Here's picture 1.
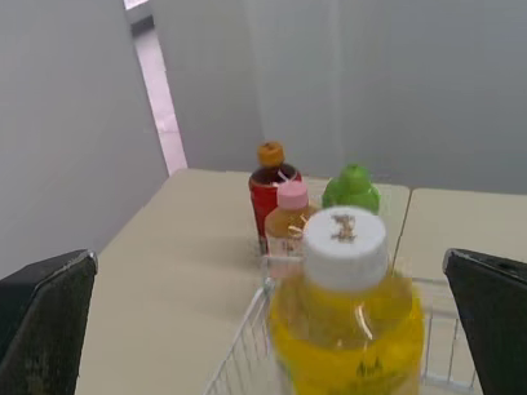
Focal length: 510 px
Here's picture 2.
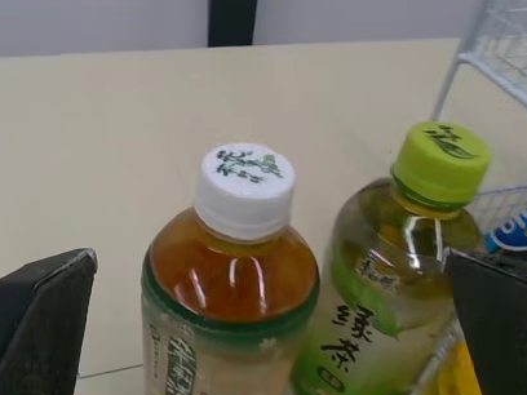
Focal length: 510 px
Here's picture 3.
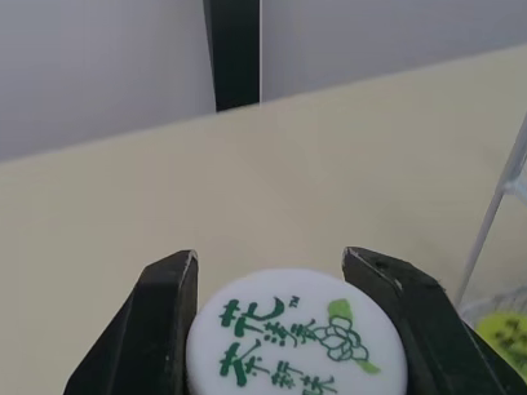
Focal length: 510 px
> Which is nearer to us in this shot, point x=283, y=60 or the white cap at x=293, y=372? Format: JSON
{"estimate": "white cap at x=293, y=372"}
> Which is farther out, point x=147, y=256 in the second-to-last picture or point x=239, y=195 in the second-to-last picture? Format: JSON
{"estimate": "point x=147, y=256 in the second-to-last picture"}
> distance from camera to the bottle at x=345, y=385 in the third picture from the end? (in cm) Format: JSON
{"estimate_cm": 17.8}
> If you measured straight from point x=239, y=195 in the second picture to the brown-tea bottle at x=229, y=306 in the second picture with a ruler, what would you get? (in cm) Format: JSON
{"estimate_cm": 3.8}
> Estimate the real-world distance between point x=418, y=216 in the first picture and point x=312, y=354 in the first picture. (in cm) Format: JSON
{"estimate_cm": 50.7}
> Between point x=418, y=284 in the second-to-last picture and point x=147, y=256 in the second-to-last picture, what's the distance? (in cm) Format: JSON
{"estimate_cm": 10.0}
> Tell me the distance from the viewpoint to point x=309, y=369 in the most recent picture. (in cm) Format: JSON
{"estimate_cm": 6.6}
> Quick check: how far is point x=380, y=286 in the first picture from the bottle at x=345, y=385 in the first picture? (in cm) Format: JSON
{"estimate_cm": 3.7}
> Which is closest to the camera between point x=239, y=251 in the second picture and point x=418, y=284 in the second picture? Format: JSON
{"estimate": "point x=239, y=251 in the second picture"}
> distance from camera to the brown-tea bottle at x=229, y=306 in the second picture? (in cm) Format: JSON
{"estimate_cm": 16.2}
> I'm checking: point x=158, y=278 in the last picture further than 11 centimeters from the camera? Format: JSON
{"estimate": false}
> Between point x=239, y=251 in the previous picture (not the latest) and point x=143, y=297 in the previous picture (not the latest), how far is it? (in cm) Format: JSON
{"estimate_cm": 4.1}
